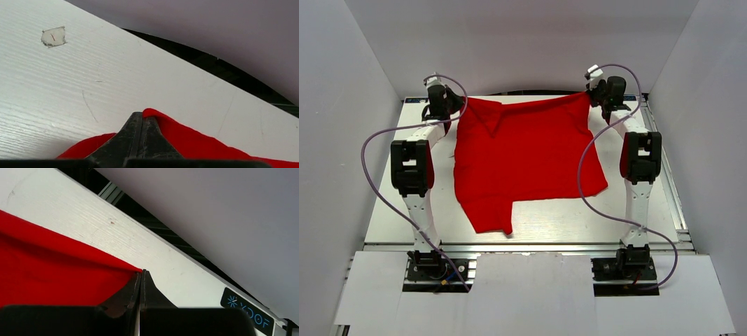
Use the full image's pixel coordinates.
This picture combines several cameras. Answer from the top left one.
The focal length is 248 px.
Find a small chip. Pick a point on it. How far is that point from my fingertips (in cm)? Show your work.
Where the fingertips would meet: at (143, 119), depth ≈ 14.9 cm
Small chip: at (53, 36), depth ≈ 27.5 cm
Ahead = object depth - fingertip depth = 27.5 - 14.9 = 12.6 cm
Right of the fingertips ≈ -10.5 cm
Down from the fingertips ≈ -7.8 cm
Distance = sqrt(ahead^2 + right^2 + down^2) = sqrt(12.6^2 + (-10.5)^2 + (-7.8)^2) = 18.2 cm
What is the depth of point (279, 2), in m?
0.30
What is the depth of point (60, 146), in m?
0.25
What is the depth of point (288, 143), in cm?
49.4
